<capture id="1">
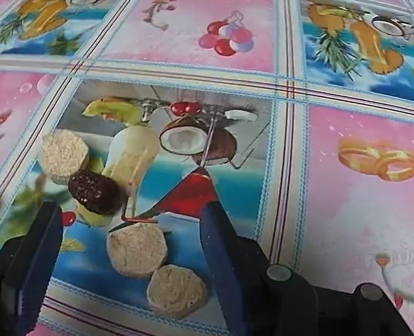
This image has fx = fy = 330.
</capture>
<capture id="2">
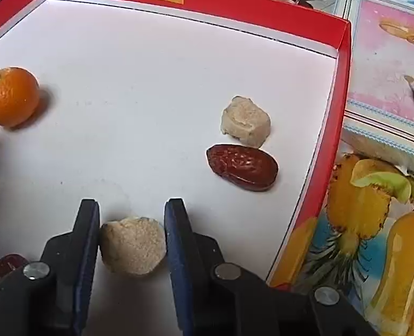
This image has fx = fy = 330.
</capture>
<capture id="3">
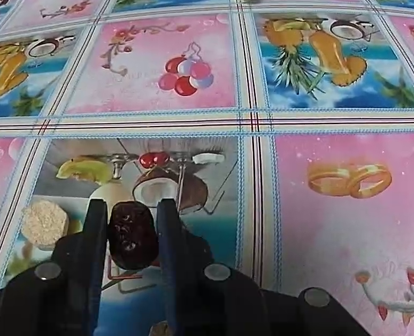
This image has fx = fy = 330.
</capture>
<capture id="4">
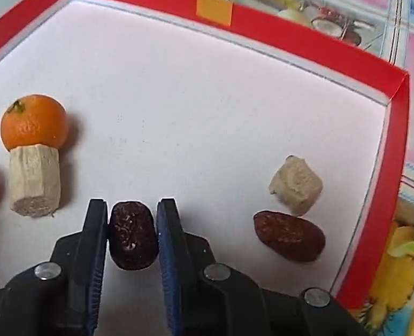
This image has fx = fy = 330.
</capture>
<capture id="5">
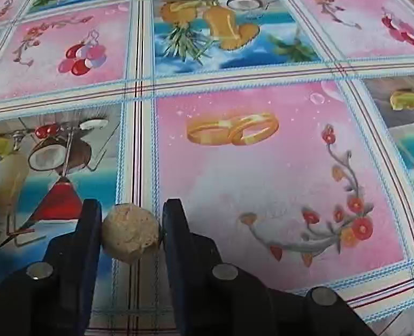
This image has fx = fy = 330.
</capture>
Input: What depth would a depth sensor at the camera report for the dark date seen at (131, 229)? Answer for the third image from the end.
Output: 11.3 cm or so.
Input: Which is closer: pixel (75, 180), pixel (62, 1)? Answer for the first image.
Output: Closer: pixel (75, 180)
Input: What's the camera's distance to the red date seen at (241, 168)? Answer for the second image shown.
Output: 13.7 cm.
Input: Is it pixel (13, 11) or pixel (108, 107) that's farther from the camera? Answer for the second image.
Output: Pixel (13, 11) is farther.
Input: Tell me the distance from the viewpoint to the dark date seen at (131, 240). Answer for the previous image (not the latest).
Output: The depth is 11.1 cm.
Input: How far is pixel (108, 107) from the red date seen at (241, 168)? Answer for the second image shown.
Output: Somewhere around 8.2 cm.
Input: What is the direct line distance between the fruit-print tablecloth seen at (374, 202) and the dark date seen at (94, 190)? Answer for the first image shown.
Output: It comes to 13.7 cm.
